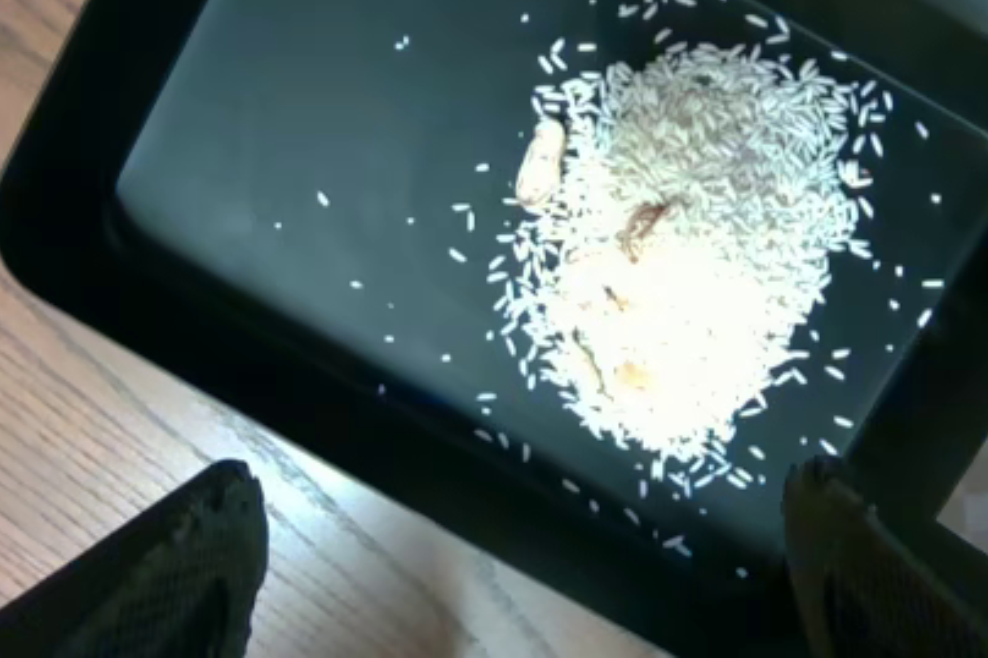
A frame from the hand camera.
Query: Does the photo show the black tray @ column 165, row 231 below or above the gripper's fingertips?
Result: above
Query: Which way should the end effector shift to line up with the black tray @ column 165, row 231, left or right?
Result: left
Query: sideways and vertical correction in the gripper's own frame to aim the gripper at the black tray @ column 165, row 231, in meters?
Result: 0.114 m to the left, 0.045 m down
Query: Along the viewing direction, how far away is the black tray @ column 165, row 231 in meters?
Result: 0.258 m
